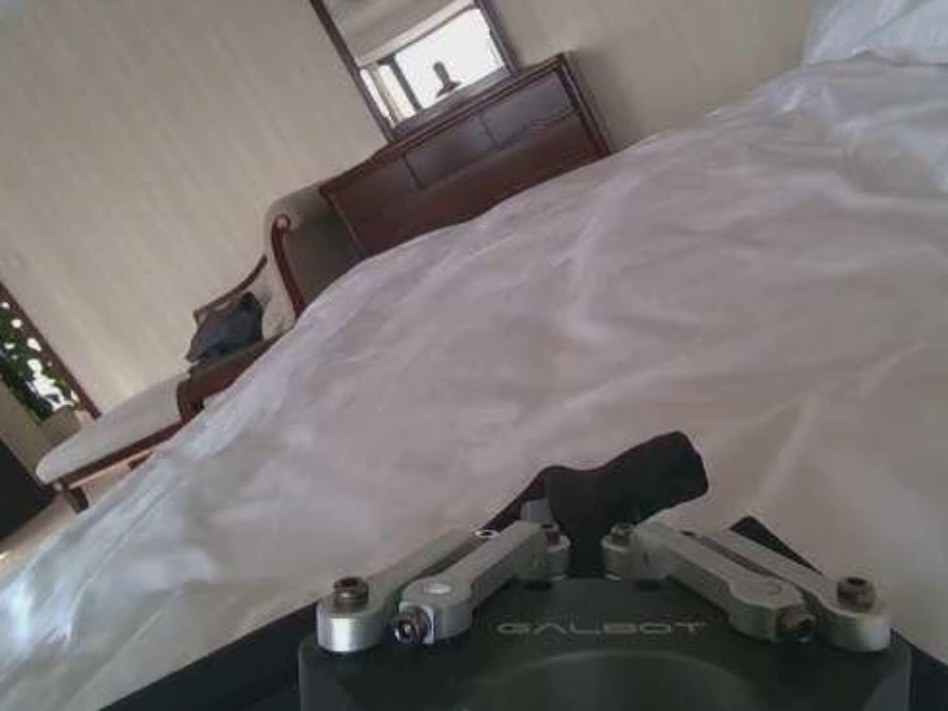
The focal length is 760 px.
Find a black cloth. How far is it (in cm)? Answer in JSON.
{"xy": [228, 330], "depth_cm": 332.8}
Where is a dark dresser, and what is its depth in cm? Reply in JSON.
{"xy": [528, 128], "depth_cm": 295.3}
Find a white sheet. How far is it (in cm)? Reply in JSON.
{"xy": [883, 282], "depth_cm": 43.0}
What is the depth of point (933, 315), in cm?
37.1
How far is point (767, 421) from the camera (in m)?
0.35
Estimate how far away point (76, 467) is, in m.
3.44
